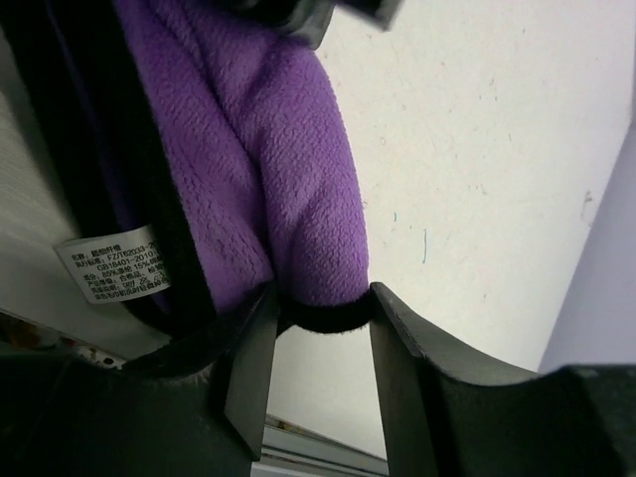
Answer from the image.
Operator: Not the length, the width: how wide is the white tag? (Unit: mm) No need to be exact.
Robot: 25mm
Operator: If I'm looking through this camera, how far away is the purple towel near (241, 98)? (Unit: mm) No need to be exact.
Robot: 116mm
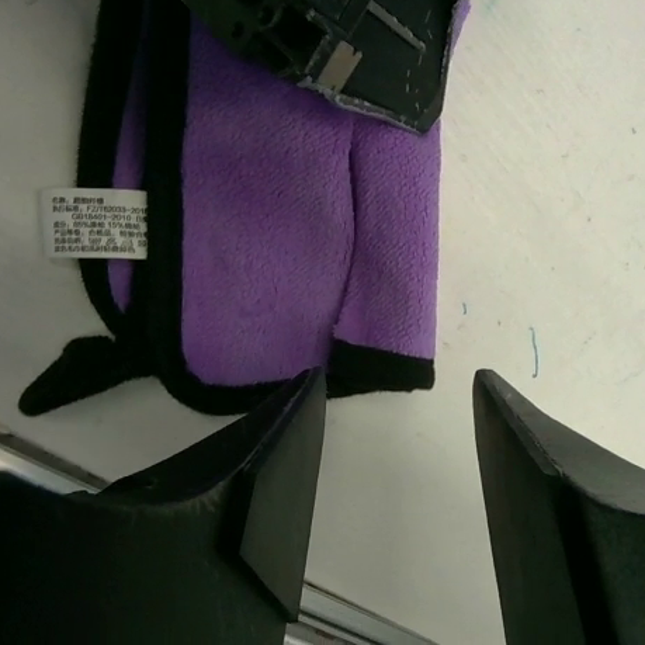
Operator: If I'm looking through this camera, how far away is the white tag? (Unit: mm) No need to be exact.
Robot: 163mm
